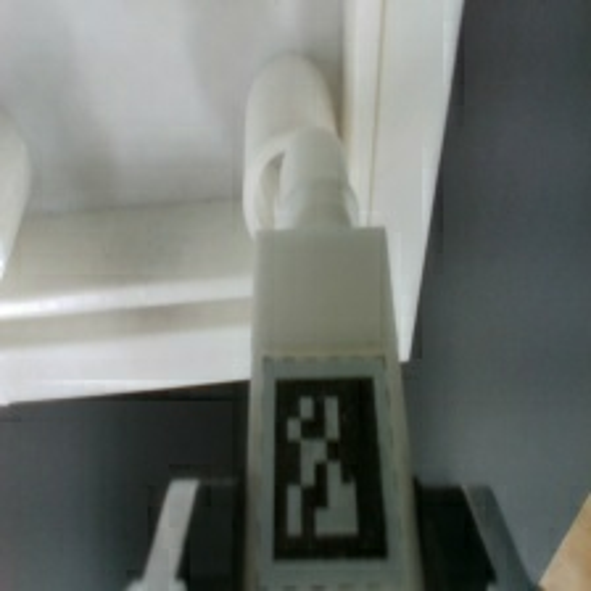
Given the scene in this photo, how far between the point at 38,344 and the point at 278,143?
10.6cm

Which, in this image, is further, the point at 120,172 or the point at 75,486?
the point at 75,486

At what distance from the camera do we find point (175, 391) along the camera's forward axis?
22.9cm

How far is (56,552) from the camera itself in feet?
1.003

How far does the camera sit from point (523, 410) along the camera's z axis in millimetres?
252

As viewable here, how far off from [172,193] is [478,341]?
160 millimetres

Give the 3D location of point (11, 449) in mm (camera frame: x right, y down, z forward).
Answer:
(-170, 53, 246)

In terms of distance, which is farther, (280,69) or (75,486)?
(75,486)

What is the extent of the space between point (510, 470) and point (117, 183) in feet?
0.861

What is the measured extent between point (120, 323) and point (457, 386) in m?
0.179

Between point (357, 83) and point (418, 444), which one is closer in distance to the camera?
point (357, 83)

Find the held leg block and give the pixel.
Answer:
(328, 397)

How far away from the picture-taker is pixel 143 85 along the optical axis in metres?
0.149

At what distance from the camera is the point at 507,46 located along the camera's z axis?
0.490 feet

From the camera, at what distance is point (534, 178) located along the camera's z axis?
0.176 metres

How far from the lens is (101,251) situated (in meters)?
0.165

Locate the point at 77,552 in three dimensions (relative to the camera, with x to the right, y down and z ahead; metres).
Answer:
(-0.162, 0.108, 0.306)

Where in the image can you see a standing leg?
(286,138)

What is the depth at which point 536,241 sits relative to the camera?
7.57 inches
